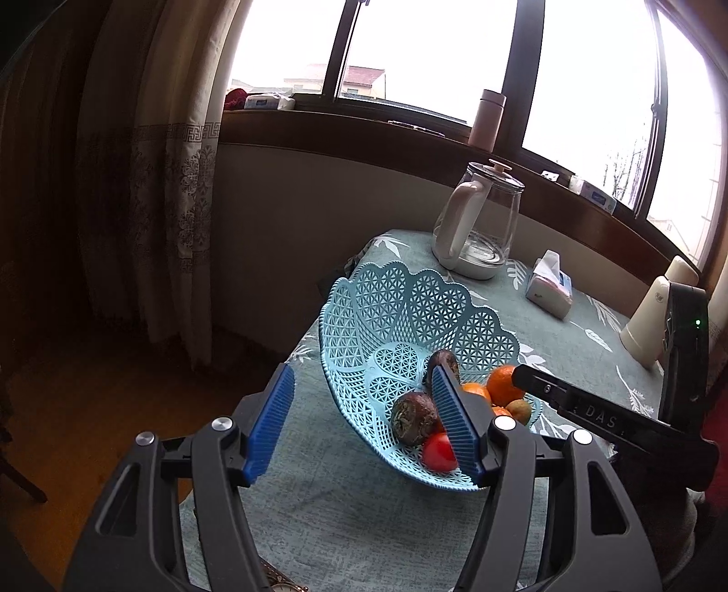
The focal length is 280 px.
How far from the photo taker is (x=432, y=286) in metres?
0.294

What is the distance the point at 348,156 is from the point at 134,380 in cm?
113.2

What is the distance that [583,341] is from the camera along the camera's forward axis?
0.374 meters

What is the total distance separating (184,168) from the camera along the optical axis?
1.963 feet

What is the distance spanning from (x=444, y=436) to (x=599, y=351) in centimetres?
41.6

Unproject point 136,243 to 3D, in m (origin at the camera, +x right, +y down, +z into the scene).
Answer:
(-0.778, -0.191, 0.723)

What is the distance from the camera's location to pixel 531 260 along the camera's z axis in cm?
63.2

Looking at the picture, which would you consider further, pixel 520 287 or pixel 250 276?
pixel 250 276

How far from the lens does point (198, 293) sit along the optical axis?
2.733 feet

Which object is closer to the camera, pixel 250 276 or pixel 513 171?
pixel 513 171

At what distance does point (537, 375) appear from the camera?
16.9 cm

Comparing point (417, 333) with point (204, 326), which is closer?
point (417, 333)

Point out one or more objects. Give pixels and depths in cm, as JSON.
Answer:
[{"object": "red tomato", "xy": [438, 451], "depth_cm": 16.0}]

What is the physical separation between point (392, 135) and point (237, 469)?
0.694 metres

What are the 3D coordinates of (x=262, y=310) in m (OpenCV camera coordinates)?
(-0.357, 0.042, 0.971)

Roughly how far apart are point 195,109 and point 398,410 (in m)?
0.823

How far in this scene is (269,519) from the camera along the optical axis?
5.12 inches

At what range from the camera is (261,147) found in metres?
0.682
